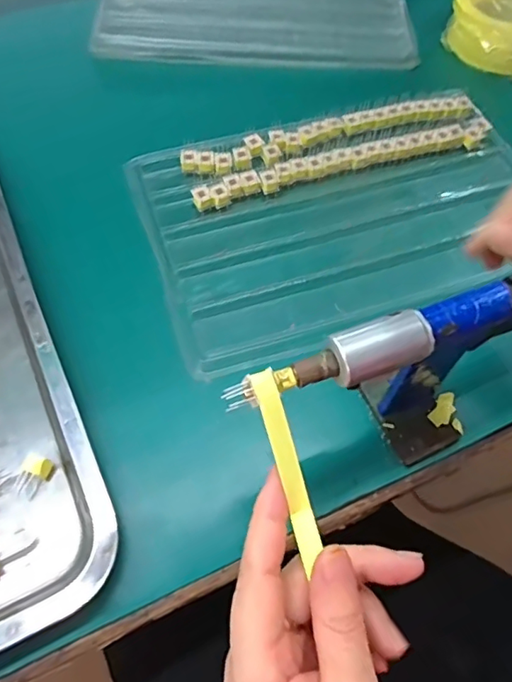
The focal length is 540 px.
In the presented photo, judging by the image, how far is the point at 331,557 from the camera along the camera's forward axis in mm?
222

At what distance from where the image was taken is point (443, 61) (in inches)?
23.52

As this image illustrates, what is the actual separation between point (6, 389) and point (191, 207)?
193 mm

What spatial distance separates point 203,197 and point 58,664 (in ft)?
1.030

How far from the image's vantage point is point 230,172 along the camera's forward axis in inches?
17.21

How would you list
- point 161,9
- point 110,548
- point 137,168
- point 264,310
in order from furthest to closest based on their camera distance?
point 161,9, point 137,168, point 264,310, point 110,548

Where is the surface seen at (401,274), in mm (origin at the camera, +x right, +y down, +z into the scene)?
(108, -50, 399)

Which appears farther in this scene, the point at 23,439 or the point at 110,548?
the point at 23,439

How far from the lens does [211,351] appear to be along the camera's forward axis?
0.367 metres

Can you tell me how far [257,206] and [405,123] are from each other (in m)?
0.164

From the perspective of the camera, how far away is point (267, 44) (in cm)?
53.8

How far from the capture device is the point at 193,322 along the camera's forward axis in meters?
0.374

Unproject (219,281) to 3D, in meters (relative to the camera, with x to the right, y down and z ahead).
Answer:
(-0.027, -0.045, 0.399)

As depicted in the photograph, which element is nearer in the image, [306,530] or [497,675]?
[306,530]

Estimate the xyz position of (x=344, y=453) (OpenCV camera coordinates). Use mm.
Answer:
(62, 79, 389)

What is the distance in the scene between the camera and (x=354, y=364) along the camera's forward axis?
236 mm

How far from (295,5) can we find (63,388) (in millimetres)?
476

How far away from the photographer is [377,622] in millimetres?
237

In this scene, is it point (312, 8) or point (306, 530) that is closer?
point (306, 530)

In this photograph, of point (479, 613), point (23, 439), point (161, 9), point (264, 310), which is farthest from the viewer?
point (161, 9)

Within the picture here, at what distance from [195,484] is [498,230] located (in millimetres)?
228

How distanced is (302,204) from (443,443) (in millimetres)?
221

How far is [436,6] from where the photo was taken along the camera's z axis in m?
0.617
